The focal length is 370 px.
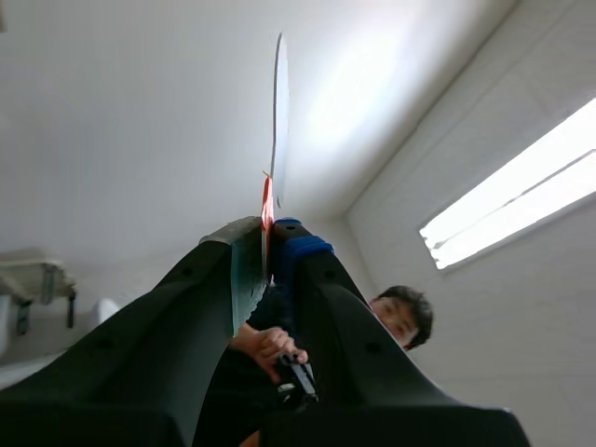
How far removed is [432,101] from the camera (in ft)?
5.622

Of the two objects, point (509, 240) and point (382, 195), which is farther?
point (382, 195)

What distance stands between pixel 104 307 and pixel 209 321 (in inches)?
85.02

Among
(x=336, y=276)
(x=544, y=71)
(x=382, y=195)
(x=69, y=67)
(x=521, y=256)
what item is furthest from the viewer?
(x=382, y=195)

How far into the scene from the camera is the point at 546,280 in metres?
1.378

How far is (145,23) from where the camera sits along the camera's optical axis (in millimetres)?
952

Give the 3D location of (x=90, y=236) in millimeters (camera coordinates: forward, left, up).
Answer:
(1785, 1054, -74)

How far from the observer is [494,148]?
1.474 meters

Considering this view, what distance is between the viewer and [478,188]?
1.580m

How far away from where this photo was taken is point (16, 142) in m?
1.153

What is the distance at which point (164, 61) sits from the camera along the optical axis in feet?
3.520

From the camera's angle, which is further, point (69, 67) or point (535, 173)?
point (535, 173)

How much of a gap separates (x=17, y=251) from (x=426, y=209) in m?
2.015

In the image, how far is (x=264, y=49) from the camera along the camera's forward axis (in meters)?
1.157

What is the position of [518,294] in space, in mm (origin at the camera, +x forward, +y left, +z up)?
(1502, -893, -307)

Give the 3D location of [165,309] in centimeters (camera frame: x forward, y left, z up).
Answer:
(7.3, 2.8, -1.8)

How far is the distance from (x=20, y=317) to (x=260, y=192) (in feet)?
4.853

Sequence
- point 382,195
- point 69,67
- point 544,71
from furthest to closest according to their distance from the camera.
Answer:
point 382,195, point 544,71, point 69,67

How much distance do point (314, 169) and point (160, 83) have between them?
0.966 m

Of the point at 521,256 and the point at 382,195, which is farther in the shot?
the point at 382,195

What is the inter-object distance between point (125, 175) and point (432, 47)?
132.0 cm

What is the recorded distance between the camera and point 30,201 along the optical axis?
142.0cm

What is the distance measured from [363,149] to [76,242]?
1.527 m
